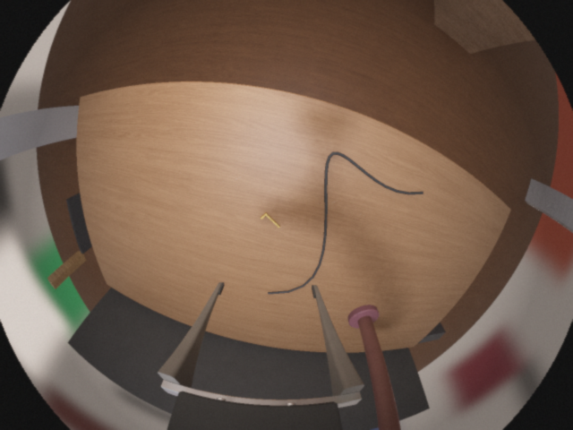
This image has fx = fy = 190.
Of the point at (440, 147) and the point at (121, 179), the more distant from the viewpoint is the point at (440, 147).
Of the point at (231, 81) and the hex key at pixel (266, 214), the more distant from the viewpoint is the point at (231, 81).
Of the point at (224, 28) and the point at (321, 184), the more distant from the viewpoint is the point at (224, 28).
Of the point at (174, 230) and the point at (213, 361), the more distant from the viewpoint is the point at (213, 361).
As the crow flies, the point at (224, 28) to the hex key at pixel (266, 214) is 1319 millimeters.
